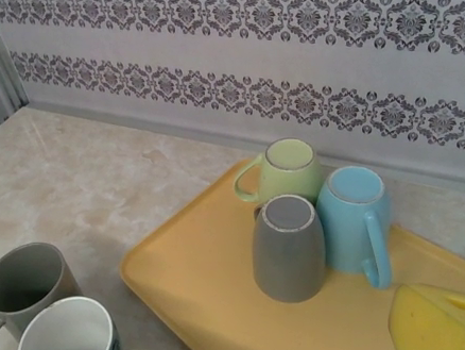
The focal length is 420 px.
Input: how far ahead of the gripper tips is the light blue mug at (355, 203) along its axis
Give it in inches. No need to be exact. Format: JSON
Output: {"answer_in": 11}
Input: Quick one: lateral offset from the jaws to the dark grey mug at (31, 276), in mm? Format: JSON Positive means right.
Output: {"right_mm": -161}
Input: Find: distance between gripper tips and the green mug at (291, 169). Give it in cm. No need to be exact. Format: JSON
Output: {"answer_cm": 39}
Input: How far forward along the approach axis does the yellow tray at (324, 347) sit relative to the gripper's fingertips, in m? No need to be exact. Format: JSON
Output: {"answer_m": 0.22}
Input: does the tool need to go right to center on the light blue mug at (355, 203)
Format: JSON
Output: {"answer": true}
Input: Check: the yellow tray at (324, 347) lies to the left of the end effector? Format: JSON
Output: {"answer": false}
